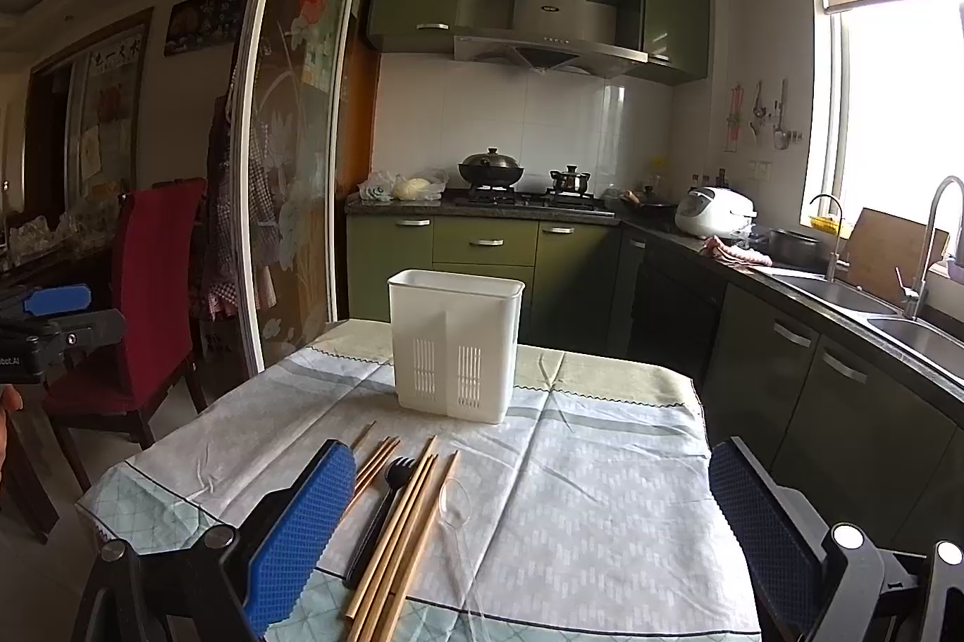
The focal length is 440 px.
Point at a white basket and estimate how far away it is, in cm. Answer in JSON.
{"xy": [453, 324], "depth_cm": 45.4}
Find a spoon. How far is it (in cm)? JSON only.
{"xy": [453, 495], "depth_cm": 37.9}
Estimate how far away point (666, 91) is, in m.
2.269
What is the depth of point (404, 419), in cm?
48.7
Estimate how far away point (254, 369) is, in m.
0.970
